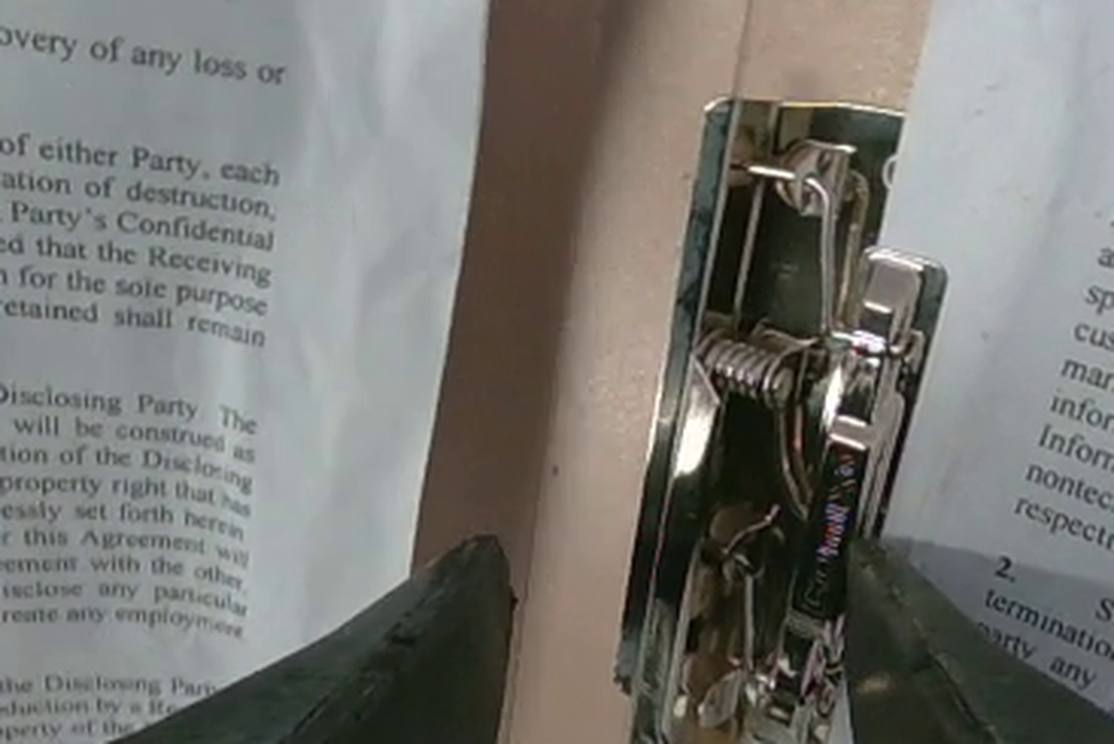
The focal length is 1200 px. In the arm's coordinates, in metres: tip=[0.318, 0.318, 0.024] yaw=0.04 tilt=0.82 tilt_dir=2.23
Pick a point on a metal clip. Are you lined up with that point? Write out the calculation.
Metal clip: pixel (769, 520)
Going straight down, the gripper lands at: (703, 554)
Error right in the image ~ 0.007 m
Error up in the image ~ 0.005 m
Image right, in the arm's axes = (cos(yaw), sin(yaw)) = (cos(0.04), sin(0.04)) = (0.999, 0.040)
Image up, in the arm's axes = (-sin(yaw), cos(yaw)) = (-0.040, 0.999)
Move = error right * image right + error up * image up = 0.007 * (0.999, 0.040) + 0.005 * (-0.040, 0.999) = (0.007, 0.005) m
Goal = tip + move = (0.318, 0.318) + (0.007, 0.005) = (0.325, 0.323) m
Distance to move = sqrt(0.007**2 + 0.005**2) = 0.009 m
Lined up (within 0.02 m)? 0.009 < 0.02, so yes
